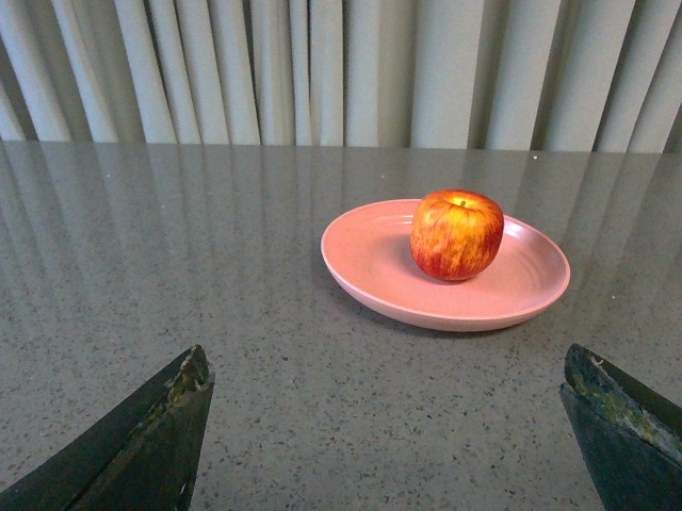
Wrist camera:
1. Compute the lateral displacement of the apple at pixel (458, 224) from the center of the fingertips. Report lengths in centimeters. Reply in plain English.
To line the gripper up with the apple at pixel (458, 224), it needs to move 7.4 centimeters to the right.
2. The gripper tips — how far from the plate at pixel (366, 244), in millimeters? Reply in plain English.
The separation between the fingertips and the plate at pixel (366, 244) measures 285 millimeters.
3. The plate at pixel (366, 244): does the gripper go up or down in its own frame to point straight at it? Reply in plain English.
In the tool frame, the vertical direction toward the plate at pixel (366, 244) is down.
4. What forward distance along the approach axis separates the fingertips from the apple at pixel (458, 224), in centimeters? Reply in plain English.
Looking down the gripper's axis, the fingertips are behind the apple at pixel (458, 224) by 19.5 centimeters.
